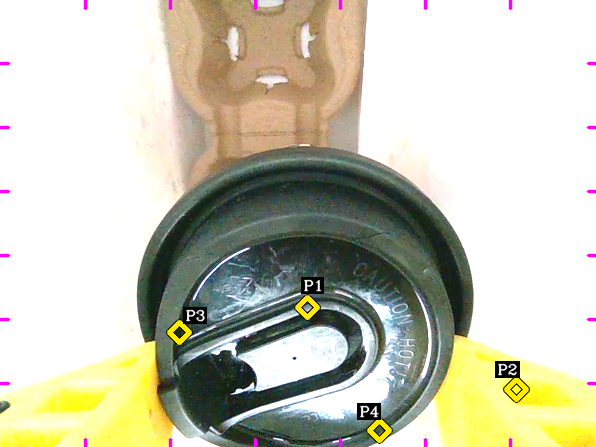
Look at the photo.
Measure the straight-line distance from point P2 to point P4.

38mm.

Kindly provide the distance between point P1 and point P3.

29mm.

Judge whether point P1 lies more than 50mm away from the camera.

Yes.

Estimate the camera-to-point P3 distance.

80mm.

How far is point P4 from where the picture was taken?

94mm.

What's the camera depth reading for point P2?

71mm.

